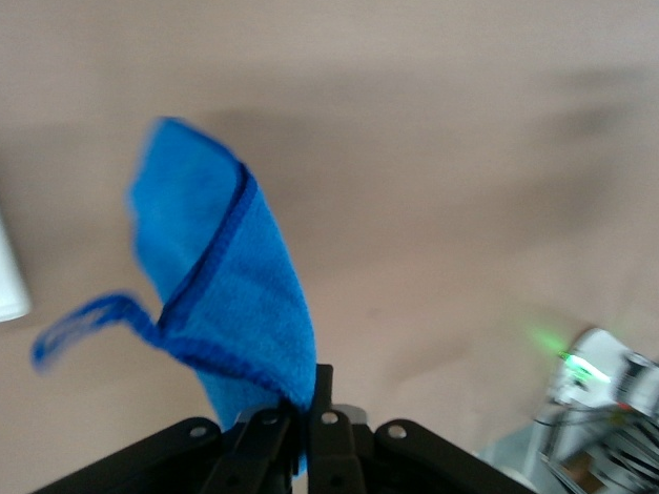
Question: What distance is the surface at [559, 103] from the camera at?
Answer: 67.3 centimeters

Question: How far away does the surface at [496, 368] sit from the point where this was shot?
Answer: 87.9 centimeters

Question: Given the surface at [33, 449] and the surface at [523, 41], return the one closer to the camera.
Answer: The surface at [33, 449]

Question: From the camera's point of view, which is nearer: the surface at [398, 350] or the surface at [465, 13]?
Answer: The surface at [465, 13]

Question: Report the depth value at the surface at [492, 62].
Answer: 58.1 centimeters

